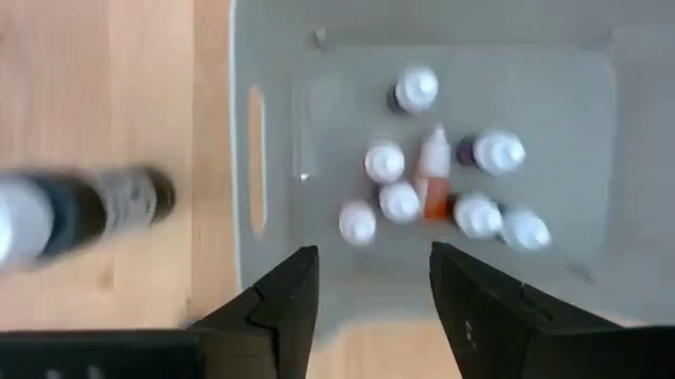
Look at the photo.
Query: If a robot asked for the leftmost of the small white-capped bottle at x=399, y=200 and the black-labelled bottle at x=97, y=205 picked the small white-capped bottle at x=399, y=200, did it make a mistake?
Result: yes
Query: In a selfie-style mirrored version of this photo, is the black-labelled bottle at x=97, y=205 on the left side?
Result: no
